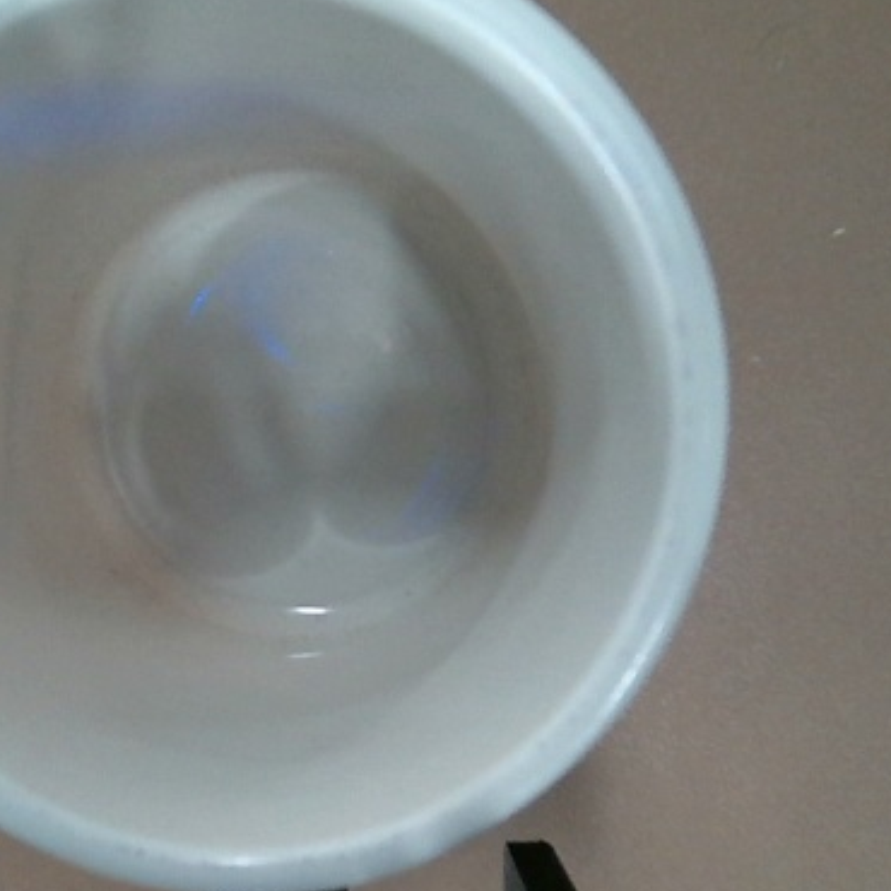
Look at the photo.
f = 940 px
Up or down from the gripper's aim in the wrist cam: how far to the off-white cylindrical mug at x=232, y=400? 3.2 in up
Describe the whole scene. A round, whitish container, like a cup or mug, is seen from above on a plain brownish surface and is cut off by the left edge of the photo. Its inside is pale and glossy, with soft reflections, a few bluish glints and what may be some clear liquid at the bottom. A small black piece, probably part of the gripper, shows at the bottom edge.
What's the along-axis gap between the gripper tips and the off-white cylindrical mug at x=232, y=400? ~0.8 in
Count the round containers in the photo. Just one.
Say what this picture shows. It shows a close view from above into a pale, round cup-like container on a brownish surface, with a small black part poking in at the bottom edge.
